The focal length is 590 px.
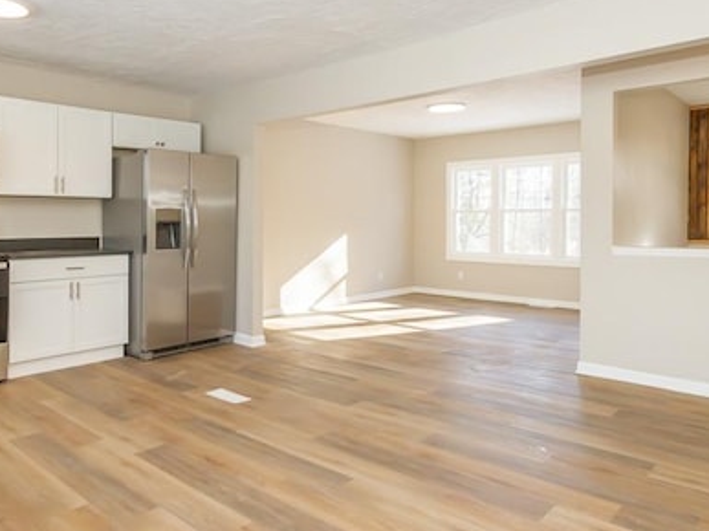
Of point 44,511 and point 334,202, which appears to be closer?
point 44,511

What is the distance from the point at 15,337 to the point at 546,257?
668cm

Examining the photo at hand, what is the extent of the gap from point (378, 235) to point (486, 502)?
6867 millimetres

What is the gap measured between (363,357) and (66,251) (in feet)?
8.58

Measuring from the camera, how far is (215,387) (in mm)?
4137

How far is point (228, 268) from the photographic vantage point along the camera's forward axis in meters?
5.57

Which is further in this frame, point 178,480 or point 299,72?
point 299,72

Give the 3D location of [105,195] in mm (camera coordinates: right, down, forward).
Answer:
(-2185, -616, 5081)

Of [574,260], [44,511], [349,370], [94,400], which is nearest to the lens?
[44,511]

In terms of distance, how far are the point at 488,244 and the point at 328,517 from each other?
716cm

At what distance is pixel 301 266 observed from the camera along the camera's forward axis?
782cm

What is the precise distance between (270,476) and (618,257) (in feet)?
10.0

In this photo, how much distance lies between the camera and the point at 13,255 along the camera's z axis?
428cm

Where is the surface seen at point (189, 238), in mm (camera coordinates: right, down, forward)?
(-1470, -234, 5175)

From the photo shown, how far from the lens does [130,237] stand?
5.01 metres

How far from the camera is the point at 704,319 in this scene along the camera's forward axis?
13.0 ft

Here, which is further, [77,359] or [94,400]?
[77,359]

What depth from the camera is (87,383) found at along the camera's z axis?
4.18 meters

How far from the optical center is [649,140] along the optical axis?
243 inches

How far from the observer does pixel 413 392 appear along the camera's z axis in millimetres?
4042

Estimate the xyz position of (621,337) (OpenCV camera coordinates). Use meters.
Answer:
(1.96, 0.53, 4.34)

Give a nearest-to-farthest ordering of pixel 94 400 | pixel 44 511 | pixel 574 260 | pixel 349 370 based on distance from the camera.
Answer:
1. pixel 44 511
2. pixel 94 400
3. pixel 349 370
4. pixel 574 260

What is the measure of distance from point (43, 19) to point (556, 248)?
6740 mm
